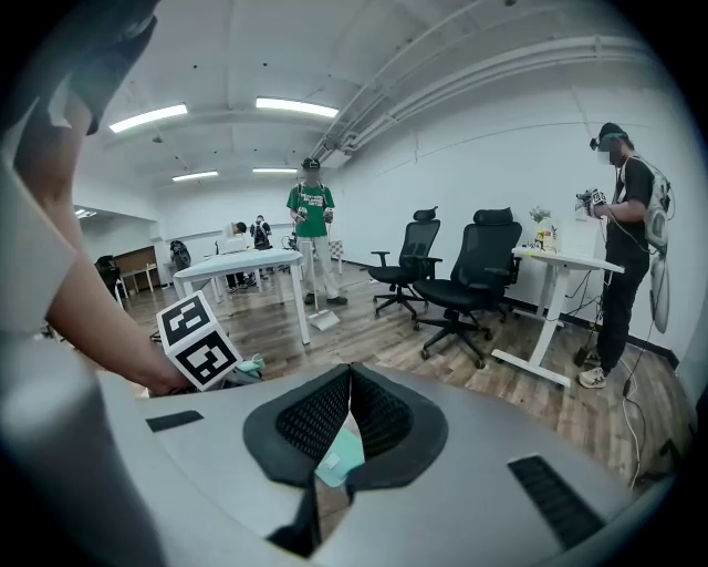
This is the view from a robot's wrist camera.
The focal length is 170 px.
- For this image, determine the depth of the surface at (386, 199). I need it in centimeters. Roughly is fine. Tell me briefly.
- From where the picture was taken, the surface at (386, 199) is about 300 centimeters away.
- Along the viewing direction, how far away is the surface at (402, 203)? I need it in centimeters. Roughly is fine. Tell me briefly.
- In camera coordinates, the surface at (402, 203) has a depth of 271 centimeters.
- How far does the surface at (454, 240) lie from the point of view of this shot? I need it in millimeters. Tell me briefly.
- Along the camera's viewing axis, the surface at (454, 240) is 2088 millimeters out.
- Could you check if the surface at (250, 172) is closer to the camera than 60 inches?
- no
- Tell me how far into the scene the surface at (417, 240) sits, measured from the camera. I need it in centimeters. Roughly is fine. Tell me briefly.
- The camera sees the surface at (417, 240) at a depth of 173 centimeters.
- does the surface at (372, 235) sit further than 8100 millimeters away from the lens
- no
